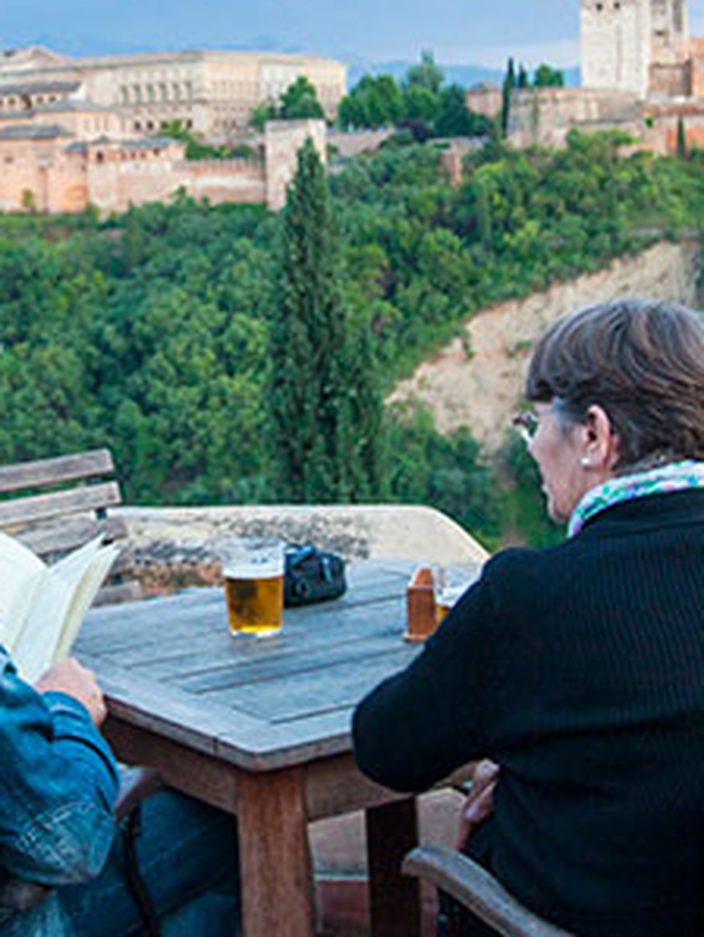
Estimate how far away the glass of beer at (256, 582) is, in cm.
245.7
